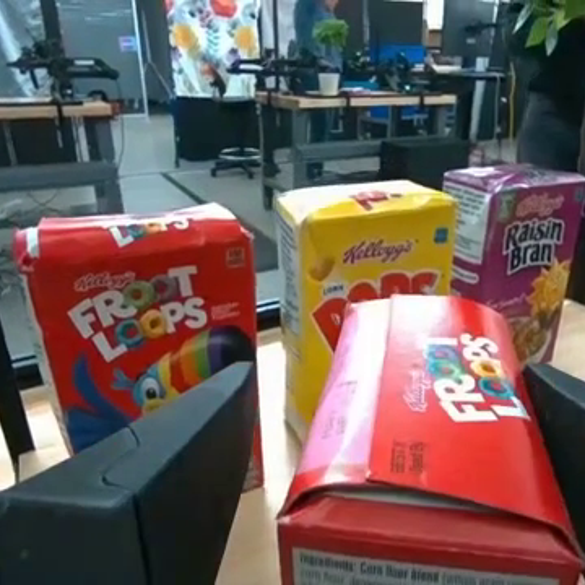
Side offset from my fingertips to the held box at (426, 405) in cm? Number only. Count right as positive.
0.3
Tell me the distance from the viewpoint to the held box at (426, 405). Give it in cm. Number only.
8.8
